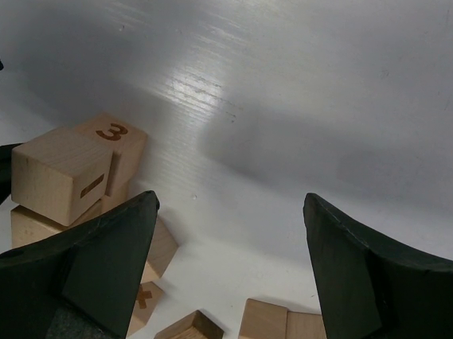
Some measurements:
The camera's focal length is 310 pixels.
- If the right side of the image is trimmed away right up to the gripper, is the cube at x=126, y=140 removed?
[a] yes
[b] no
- [b]
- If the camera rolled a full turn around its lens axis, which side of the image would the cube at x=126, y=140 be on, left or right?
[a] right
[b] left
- [b]
